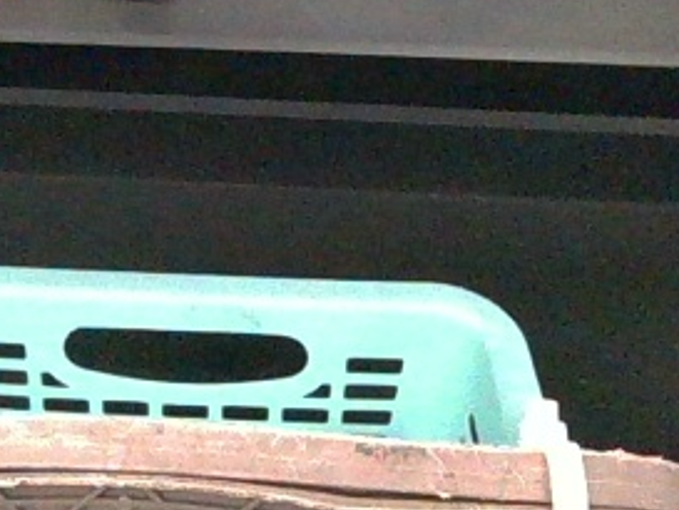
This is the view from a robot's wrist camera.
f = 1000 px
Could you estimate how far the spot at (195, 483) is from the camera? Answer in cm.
22.0 cm.
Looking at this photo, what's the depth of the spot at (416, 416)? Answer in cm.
47.3 cm.
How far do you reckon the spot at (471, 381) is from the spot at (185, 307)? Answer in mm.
129 mm.
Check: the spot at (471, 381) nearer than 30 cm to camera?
No.
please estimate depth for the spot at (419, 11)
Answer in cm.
116.2 cm.
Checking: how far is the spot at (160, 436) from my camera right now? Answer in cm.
22.4 cm.
